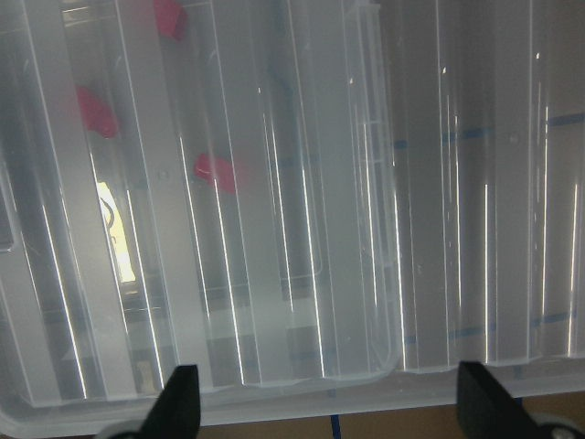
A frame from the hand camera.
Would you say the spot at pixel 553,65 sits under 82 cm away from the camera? yep
